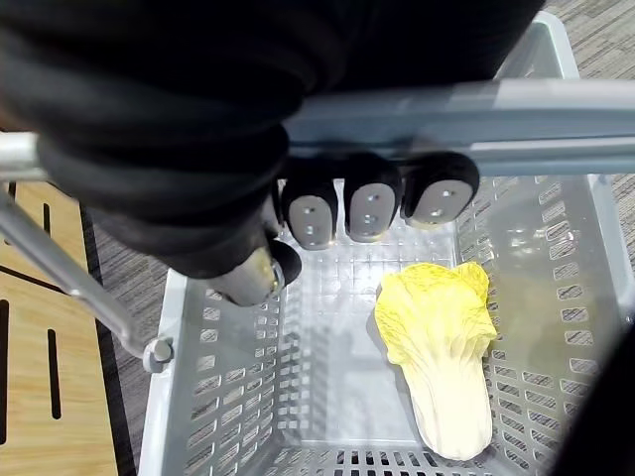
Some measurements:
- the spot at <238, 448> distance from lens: 9 in
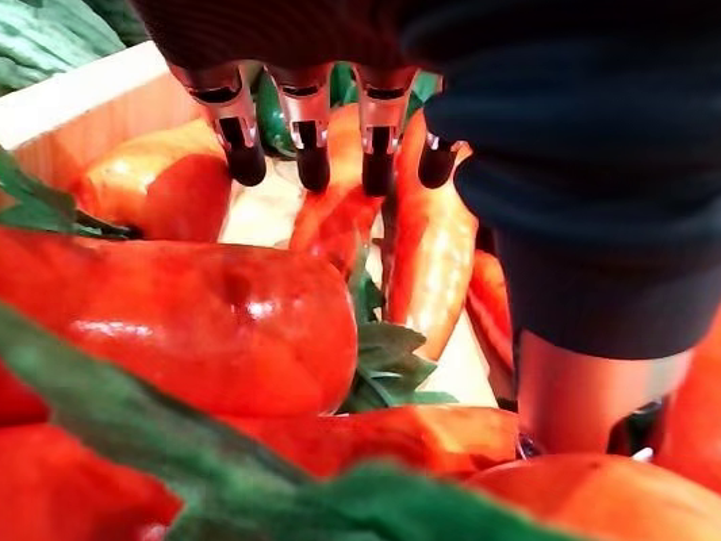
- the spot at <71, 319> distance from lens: 3 in
